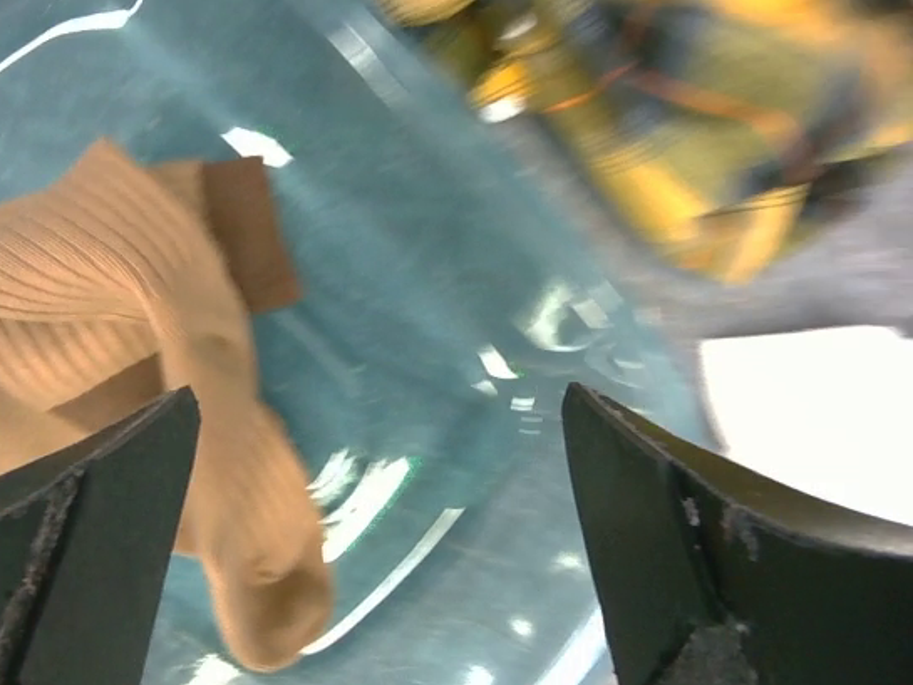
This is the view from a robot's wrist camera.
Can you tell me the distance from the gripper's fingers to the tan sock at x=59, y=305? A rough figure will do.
0.12m

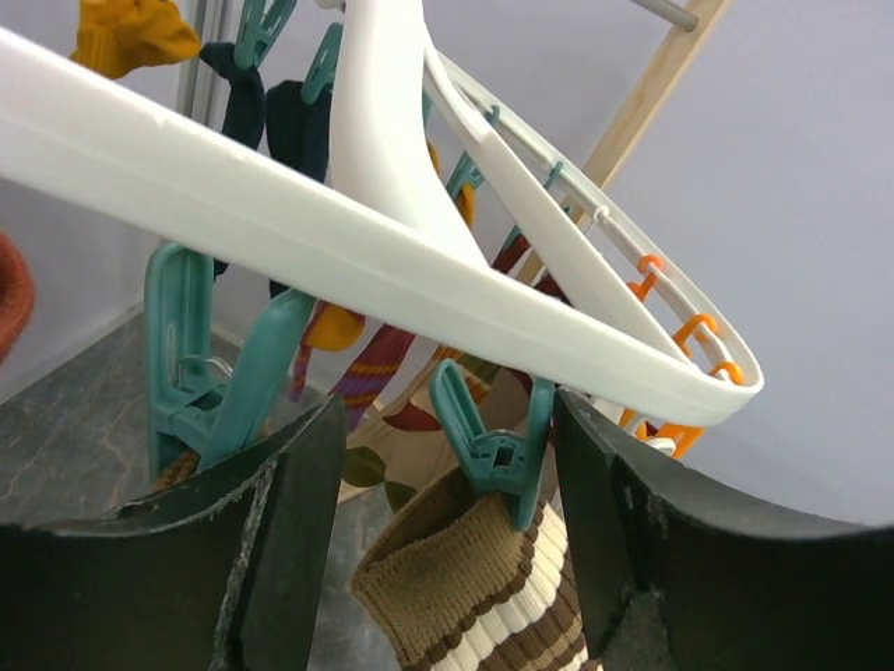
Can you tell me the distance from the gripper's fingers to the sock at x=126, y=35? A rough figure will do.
0.32m

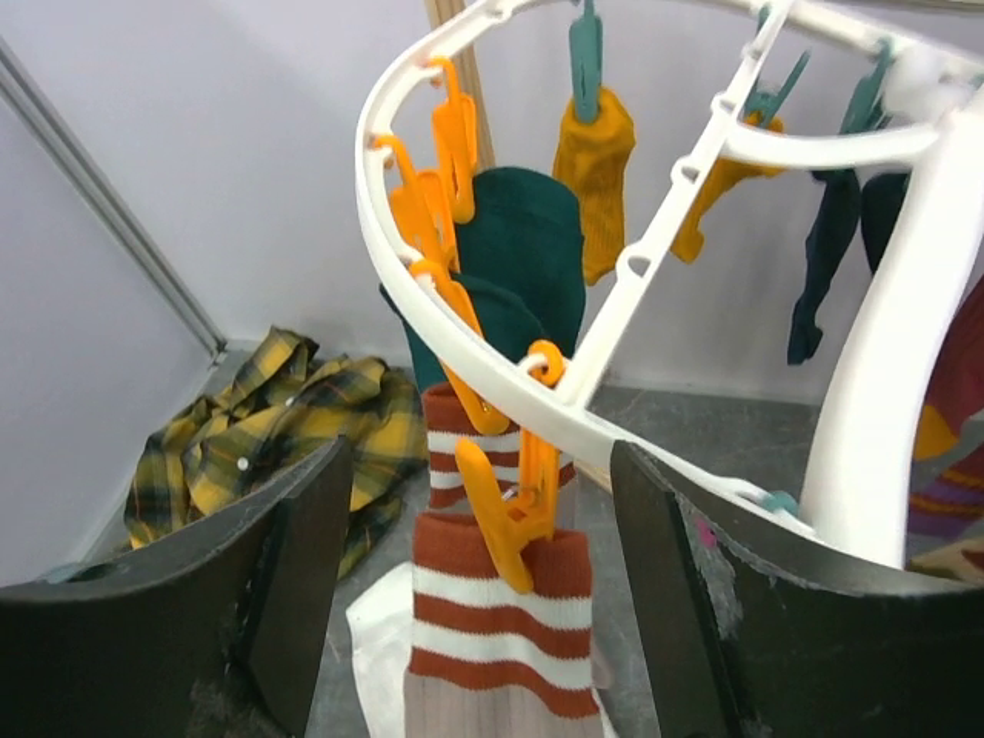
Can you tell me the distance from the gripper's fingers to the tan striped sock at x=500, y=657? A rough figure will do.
0.12m

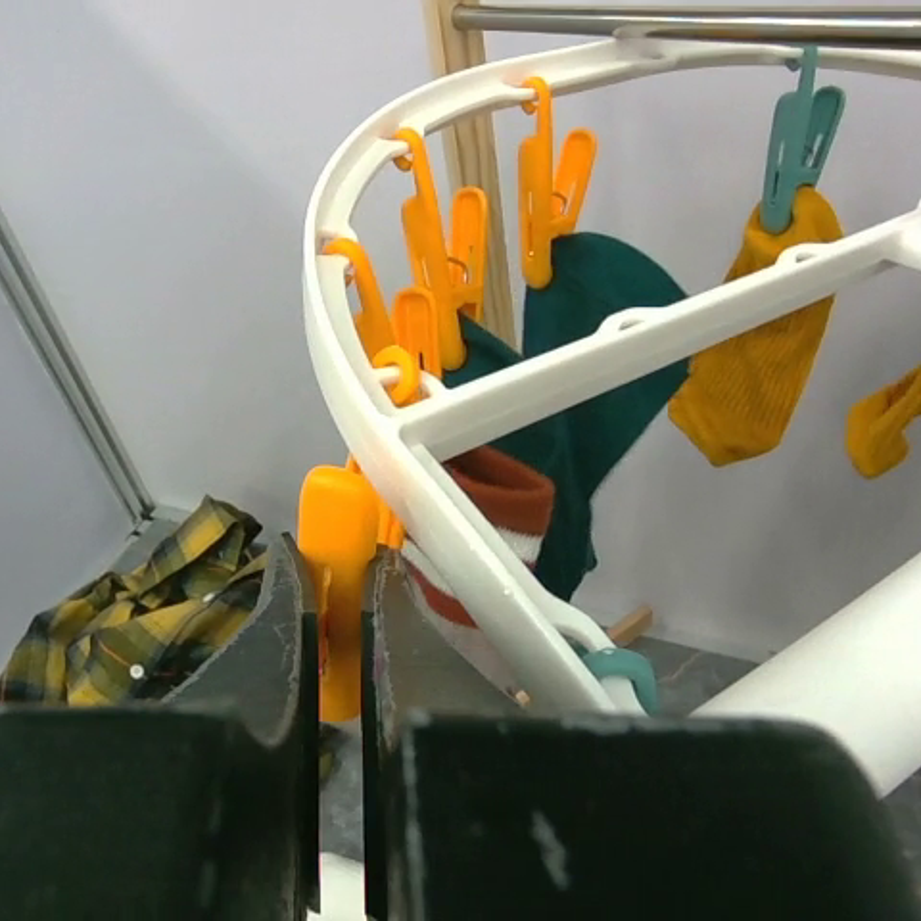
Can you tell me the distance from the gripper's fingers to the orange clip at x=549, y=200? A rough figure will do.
0.18m

